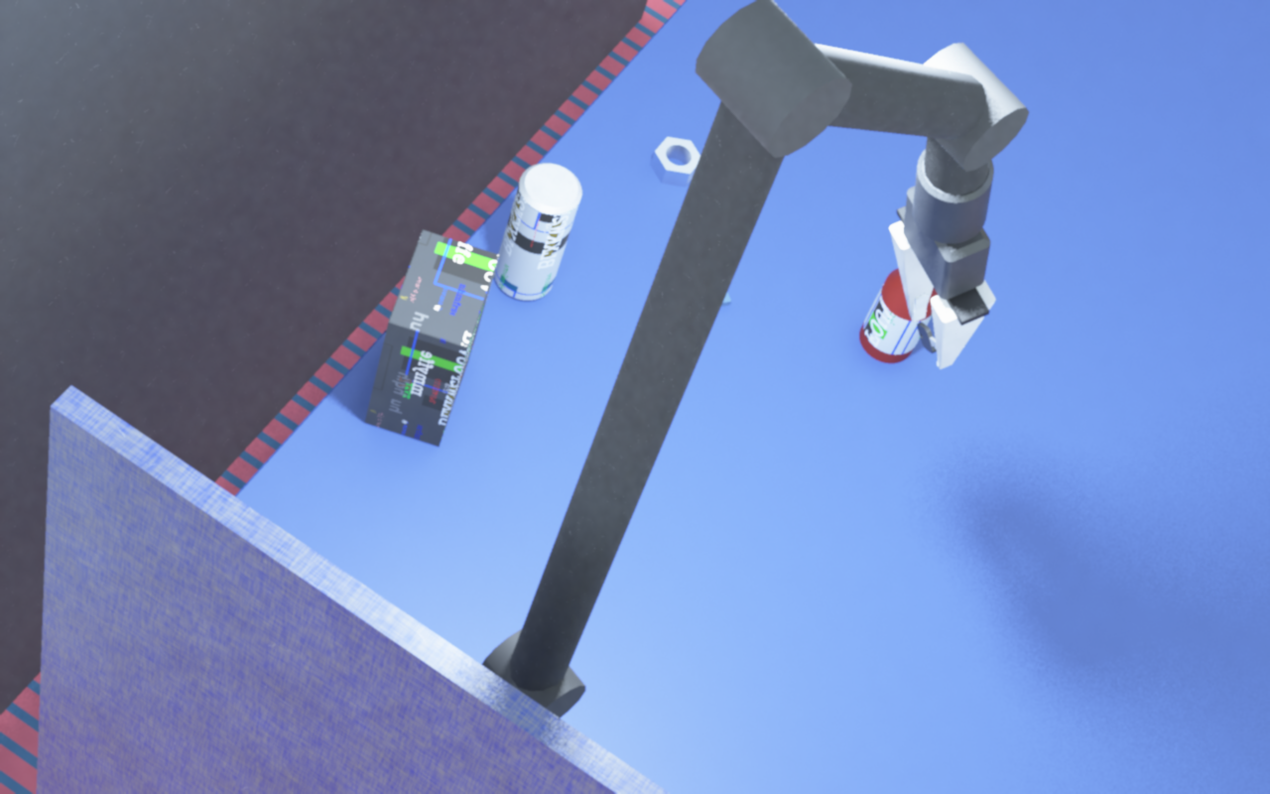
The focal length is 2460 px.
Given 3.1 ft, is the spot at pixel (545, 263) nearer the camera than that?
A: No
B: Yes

A

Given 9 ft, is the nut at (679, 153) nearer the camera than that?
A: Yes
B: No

A

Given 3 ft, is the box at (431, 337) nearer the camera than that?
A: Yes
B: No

B

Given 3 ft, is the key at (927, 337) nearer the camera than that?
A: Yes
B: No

B

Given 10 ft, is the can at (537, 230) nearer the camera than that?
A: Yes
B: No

A

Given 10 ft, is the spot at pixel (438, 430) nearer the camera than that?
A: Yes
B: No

A

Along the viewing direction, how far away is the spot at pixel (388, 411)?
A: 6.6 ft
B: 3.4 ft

A

